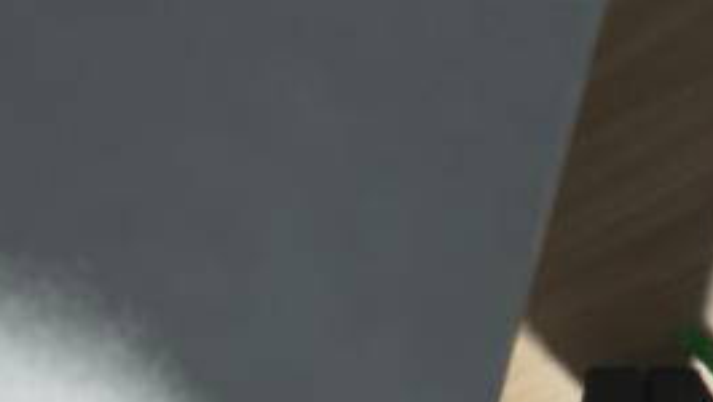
### Quick one: depth of the box located at column 73, row 159?
[A] 52 millimeters [B] 83 millimeters [C] 131 millimeters [D] 33 millimeters
[A]

### What's the difference between how far the spot at column 706, row 213 is and how far the spot at column 365, row 339 is from the camera?
[A] 33 millimeters [B] 64 millimeters
[A]

### how far away is the spot at column 518, row 368 from the camera in this shot
[A] 121 millimeters [B] 211 millimeters [C] 70 millimeters
[A]

### Checking: how far is the spot at column 379, row 164 from my camera right now?
[A] 23 millimeters [B] 49 millimeters
[B]

